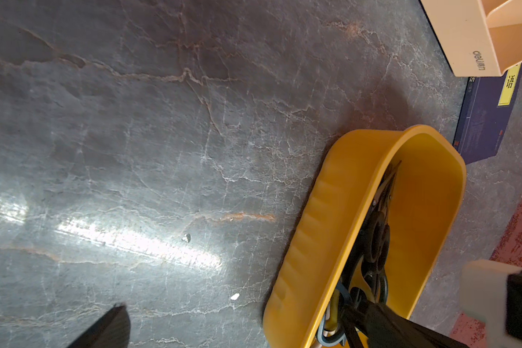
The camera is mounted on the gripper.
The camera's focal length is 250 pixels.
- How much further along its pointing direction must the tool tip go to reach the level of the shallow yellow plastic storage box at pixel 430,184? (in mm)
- 176 millimeters ahead.
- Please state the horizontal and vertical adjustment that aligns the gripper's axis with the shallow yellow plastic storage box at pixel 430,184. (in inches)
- You'd move 7.9 inches right and 1.6 inches down.
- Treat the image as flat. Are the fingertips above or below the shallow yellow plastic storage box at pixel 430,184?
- The fingertips appear below the shallow yellow plastic storage box at pixel 430,184 in the image.
